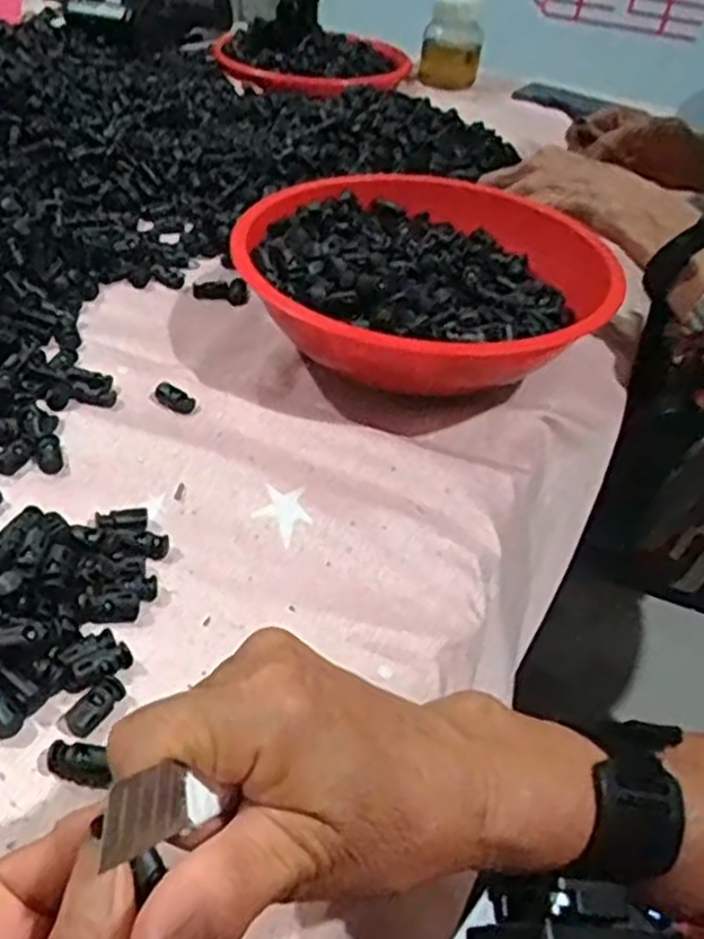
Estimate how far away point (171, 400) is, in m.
0.528
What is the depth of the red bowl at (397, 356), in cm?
57.0
